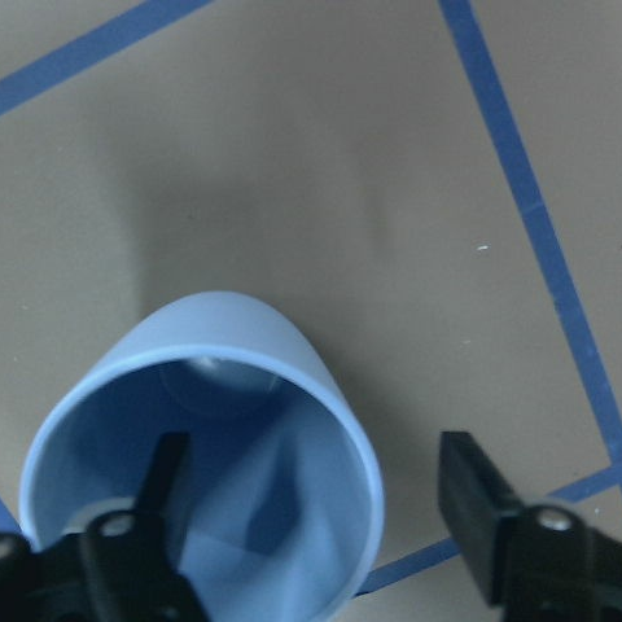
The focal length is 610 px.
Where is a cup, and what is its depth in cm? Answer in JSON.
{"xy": [215, 368], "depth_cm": 23.3}
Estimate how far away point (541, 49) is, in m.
0.21
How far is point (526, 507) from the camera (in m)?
0.12
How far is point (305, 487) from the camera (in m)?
0.18
